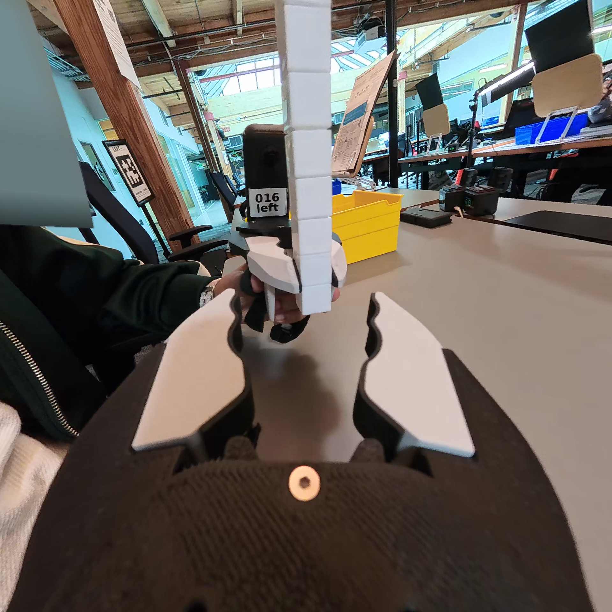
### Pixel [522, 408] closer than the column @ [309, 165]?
No

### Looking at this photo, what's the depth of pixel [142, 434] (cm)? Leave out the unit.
6.2

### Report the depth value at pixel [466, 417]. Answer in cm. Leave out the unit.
6.8

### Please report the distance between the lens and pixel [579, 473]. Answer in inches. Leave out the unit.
5.9

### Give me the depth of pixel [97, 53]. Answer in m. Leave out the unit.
1.288

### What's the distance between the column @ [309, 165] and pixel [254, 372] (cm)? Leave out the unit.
22.2

